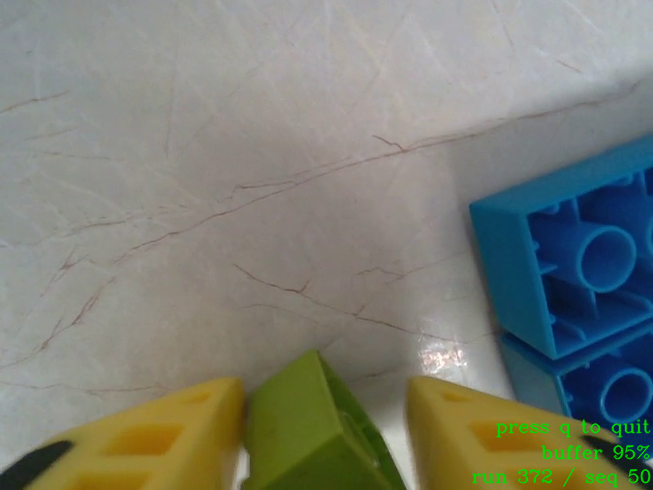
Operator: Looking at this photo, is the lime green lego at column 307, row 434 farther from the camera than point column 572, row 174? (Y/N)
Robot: N
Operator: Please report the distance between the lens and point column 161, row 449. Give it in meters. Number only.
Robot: 0.071
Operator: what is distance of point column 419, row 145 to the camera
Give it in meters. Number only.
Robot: 0.090
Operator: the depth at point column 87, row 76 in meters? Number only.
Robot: 0.077
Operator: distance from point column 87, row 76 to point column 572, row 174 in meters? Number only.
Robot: 0.103
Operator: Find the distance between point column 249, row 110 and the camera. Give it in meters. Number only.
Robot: 0.083
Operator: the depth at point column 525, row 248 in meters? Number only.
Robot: 0.076
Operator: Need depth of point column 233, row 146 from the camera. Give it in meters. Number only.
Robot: 0.084
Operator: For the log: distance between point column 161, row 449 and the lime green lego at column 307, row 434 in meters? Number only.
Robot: 0.027
